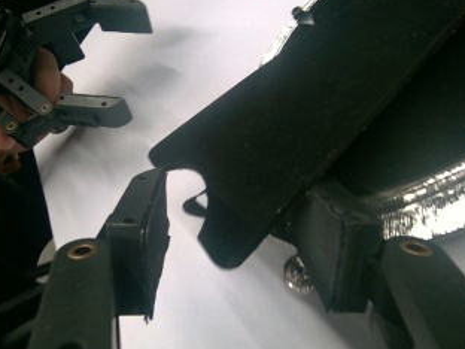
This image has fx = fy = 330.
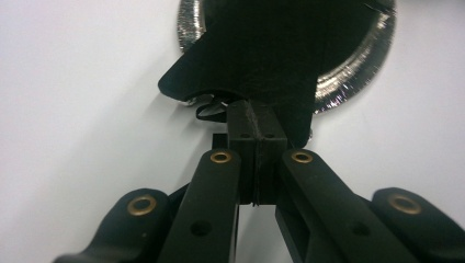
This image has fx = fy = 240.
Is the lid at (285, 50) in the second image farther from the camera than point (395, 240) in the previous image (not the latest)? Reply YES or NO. YES
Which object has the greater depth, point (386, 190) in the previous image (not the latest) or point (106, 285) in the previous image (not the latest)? point (386, 190) in the previous image (not the latest)
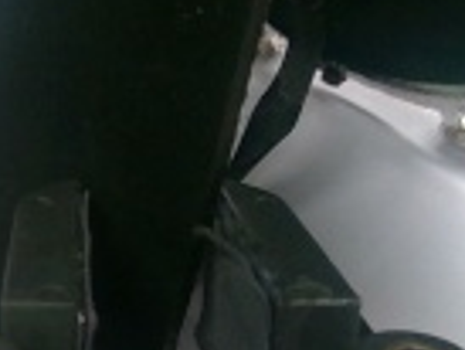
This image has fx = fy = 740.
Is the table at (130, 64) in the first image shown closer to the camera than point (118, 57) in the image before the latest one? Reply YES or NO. NO
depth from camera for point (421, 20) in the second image ~6.3 inches
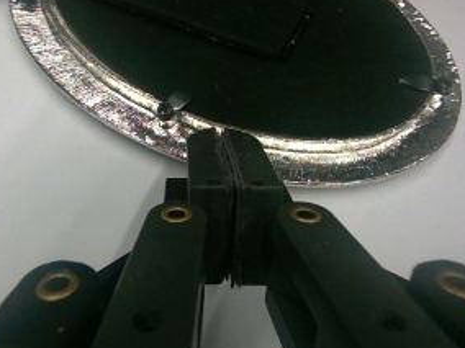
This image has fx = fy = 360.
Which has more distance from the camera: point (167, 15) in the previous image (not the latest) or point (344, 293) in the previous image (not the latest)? point (167, 15) in the previous image (not the latest)
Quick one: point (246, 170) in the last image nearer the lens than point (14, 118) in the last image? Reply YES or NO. YES
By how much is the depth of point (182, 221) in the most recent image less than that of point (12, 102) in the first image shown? 5.0 inches
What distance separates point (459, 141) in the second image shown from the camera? ~4.8 inches
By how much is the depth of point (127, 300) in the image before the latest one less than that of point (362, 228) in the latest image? 2.1 inches
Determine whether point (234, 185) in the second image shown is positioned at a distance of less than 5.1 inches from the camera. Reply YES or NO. YES
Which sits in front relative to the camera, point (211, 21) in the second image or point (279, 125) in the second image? point (279, 125) in the second image
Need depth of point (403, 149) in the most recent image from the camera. ~6.4 inches
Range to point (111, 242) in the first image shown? ~2.7 inches
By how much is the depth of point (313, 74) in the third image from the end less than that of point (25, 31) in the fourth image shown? 1.4 inches
